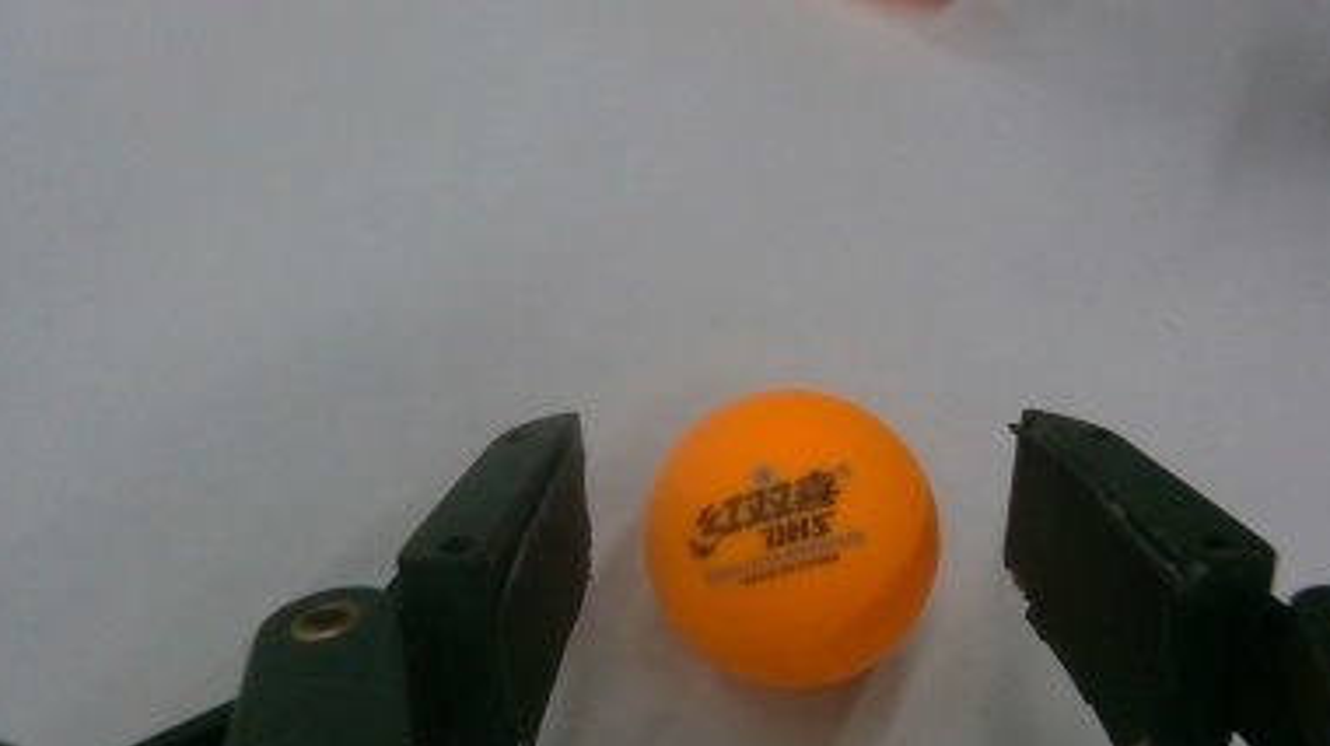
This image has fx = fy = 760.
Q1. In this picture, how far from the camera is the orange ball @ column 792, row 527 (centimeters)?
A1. 8.7

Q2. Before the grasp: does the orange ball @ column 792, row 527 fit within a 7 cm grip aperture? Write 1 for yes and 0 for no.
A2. 1

